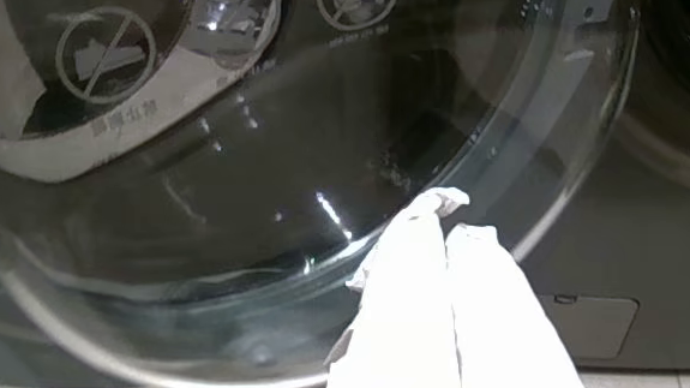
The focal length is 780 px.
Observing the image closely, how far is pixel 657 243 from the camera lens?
30.35 inches

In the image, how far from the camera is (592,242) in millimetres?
780

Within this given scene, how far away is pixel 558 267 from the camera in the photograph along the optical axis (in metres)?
0.81

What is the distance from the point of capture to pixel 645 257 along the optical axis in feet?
2.58

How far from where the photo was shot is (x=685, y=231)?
2.485ft

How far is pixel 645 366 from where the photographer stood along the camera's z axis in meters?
0.91

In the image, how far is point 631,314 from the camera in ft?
2.79

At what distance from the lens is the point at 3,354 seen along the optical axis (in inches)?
18.56

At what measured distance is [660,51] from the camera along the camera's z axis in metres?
0.66
